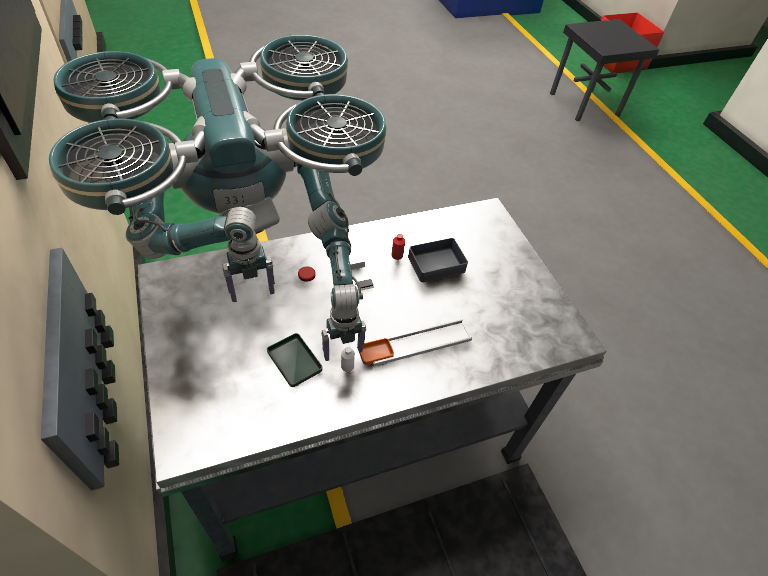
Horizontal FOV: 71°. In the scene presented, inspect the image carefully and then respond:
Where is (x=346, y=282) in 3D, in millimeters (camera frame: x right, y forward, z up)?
(-87, 1240, 13)

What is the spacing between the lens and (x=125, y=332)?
208.6 cm

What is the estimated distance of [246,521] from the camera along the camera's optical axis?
78.60 inches

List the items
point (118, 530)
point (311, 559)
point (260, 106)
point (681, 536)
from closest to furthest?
point (118, 530) < point (311, 559) < point (681, 536) < point (260, 106)

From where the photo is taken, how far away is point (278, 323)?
5.040ft

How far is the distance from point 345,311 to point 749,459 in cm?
207.3

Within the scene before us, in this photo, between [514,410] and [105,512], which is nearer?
[105,512]

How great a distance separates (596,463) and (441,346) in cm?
117.4

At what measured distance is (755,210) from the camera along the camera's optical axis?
3419mm

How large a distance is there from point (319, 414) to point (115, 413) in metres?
0.594

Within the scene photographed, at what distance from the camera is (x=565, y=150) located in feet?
11.999

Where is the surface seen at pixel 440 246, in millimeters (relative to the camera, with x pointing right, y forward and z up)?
(186, 1755, 136)

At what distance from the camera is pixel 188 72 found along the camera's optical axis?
395.9cm

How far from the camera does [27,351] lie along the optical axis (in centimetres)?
111.2

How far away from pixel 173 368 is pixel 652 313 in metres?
2.383

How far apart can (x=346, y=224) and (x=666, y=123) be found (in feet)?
11.965

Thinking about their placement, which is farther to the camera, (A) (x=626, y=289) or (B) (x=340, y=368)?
(A) (x=626, y=289)

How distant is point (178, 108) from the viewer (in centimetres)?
365.7

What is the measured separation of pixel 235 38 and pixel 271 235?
2281 mm

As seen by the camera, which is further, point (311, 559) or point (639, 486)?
point (639, 486)

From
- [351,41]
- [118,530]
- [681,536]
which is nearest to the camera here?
[118,530]

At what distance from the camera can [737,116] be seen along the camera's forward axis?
3.823 m

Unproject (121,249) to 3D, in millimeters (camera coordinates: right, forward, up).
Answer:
(-1170, 2382, 172)
